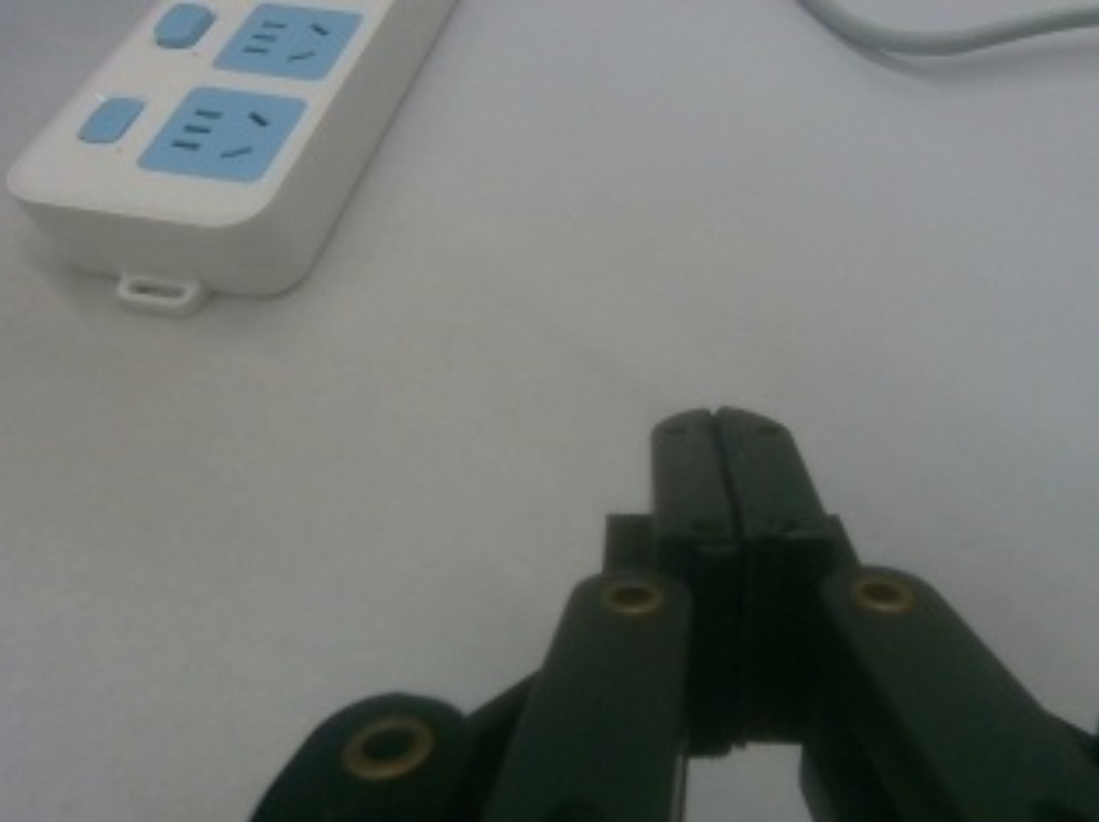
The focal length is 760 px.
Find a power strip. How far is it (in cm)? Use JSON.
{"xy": [187, 176], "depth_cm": 19.3}
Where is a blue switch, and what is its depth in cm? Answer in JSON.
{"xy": [169, 36], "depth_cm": 22.0}
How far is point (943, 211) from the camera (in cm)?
23.5
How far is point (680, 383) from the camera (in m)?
0.200
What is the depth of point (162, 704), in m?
0.155
